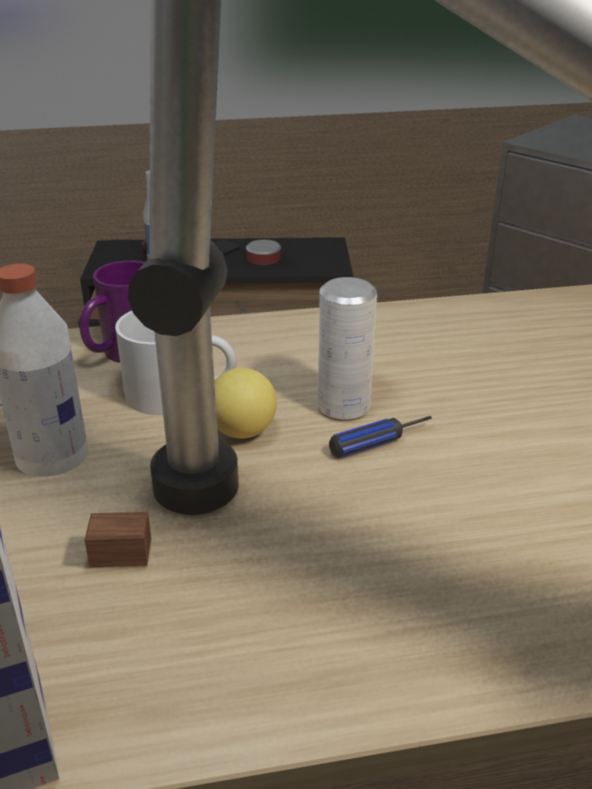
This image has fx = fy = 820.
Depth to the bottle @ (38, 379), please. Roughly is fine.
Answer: About 69 centimetres
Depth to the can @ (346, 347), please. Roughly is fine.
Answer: About 76 centimetres
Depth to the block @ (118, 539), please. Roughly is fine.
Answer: About 63 centimetres
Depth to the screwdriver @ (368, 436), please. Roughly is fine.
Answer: About 76 centimetres
